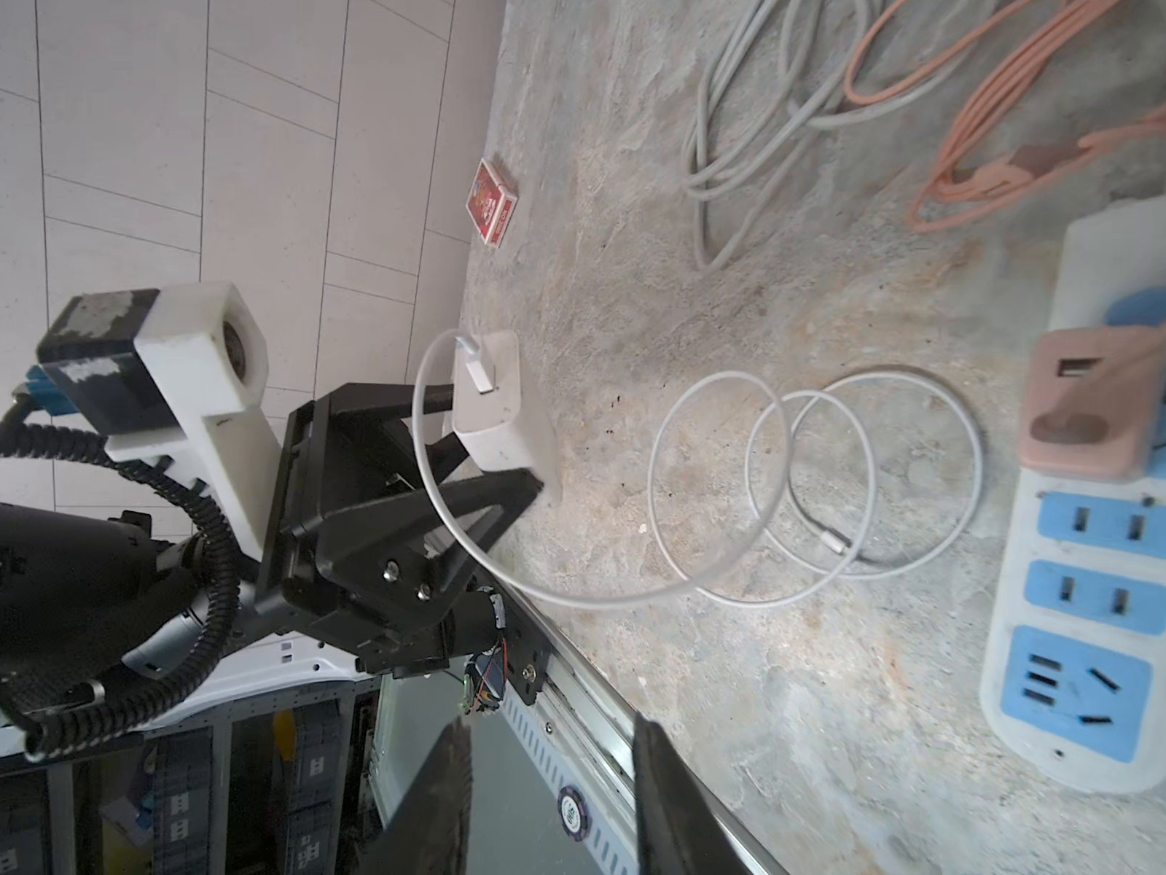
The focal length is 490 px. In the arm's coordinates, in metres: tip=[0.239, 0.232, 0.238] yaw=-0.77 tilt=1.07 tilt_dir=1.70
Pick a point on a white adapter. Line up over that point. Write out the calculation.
White adapter: pixel (505, 429)
Going straight down, the gripper lands at: (964, 621)
Gap right in the picture ≈ -0.074 m
Gap up in the picture ≈ 0.072 m
Picture right, in the arm's axes = (cos(yaw), sin(yaw)) = (cos(-0.77), sin(-0.77)) = (0.718, -0.696)
Picture up, in the arm's axes = (-sin(yaw), cos(yaw)) = (0.696, 0.718)
Move = gap right * picture right + gap up * picture up = -0.074 * (0.718, -0.696) + 0.072 * (0.696, 0.718) = (-0.003, 0.103) m
Goal = tip + move = (0.239, 0.232) + (-0.003, 0.103) = (0.236, 0.335) m
Length of the move = sqrt((-0.003)^2 + 0.103^2) = 0.103 m
Lined up before the move (within 0.02 m)? 0.103 >= 0.02, so no
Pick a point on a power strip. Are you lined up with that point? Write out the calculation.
Power strip: pixel (1122, 554)
Going straight down, the gripper lands at: (964, 621)
Gap right in the picture ≈ 0.054 m
Gap up in the picture ≈ 0.032 m
Picture right, in the arm's axes = (cos(yaw), sin(yaw)) = (cos(-0.77), sin(-0.77)) = (0.718, -0.696)
Picture up, in the arm's axes = (-sin(yaw), cos(yaw)) = (0.696, 0.718)
Move = gap right * picture right + gap up * picture up = 0.054 * (0.718, -0.696) + 0.032 * (0.696, 0.718) = (0.061, -0.015) m
Goal = tip + move = (0.239, 0.232) + (0.061, -0.015) = (0.300, 0.217) m
Length of the move = sqrt(0.061^2 + (-0.015)^2) = 0.063 m
Lined up (within 0.02 m)? 0.063 >= 0.02, so no
